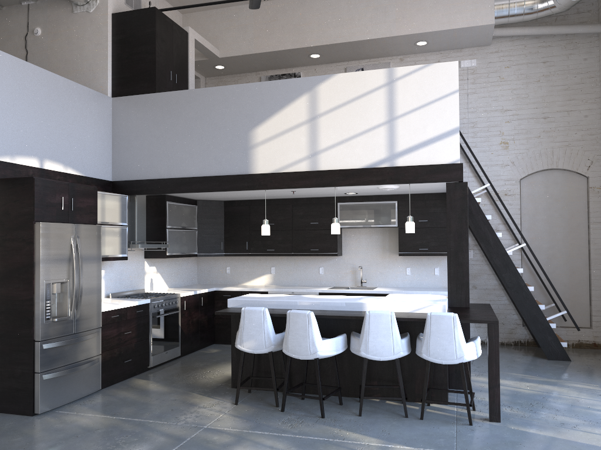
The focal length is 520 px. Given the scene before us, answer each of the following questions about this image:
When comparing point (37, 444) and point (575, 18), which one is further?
point (575, 18)

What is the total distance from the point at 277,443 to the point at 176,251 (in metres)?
4.21

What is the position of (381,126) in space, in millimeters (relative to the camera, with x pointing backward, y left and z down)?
(-5781, -903, -1181)

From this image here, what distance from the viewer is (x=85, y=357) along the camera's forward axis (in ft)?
17.3

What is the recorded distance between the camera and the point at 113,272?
269 inches

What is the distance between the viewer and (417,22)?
756 centimetres

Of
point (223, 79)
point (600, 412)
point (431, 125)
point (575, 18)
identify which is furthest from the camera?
point (223, 79)

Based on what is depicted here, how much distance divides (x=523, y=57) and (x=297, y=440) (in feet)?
21.9

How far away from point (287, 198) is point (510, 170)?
3437 mm

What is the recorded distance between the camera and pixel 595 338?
24.7 ft

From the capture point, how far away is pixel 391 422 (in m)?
4.49

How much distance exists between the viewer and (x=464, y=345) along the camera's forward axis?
4447 millimetres

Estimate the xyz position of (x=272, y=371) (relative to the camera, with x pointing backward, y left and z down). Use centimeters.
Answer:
(-496, 27, 133)

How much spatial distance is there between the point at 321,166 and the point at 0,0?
509 centimetres

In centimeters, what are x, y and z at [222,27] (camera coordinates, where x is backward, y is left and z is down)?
(-847, 128, -335)

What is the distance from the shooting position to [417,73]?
5.68m

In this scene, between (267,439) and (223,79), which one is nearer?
(267,439)

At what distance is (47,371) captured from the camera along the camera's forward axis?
480 centimetres

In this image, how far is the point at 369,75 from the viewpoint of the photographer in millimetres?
5833

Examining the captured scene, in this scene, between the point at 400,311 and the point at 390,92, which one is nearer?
the point at 400,311

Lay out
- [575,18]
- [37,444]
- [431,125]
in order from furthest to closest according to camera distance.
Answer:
[575,18]
[431,125]
[37,444]

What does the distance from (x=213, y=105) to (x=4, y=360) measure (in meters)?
3.58

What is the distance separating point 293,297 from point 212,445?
6.67 ft
